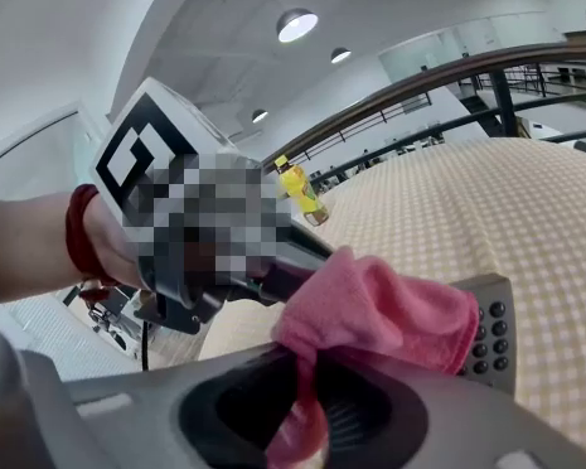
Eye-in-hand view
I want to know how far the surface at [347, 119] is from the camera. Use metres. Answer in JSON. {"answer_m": 0.773}
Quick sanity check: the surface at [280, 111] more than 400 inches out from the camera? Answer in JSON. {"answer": false}
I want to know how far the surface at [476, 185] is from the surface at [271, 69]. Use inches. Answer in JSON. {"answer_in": 275.2}
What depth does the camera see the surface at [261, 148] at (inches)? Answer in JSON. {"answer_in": 319.4}
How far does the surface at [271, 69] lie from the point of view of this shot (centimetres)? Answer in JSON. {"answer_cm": 497.0}
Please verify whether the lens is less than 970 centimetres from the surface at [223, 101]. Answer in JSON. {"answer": true}
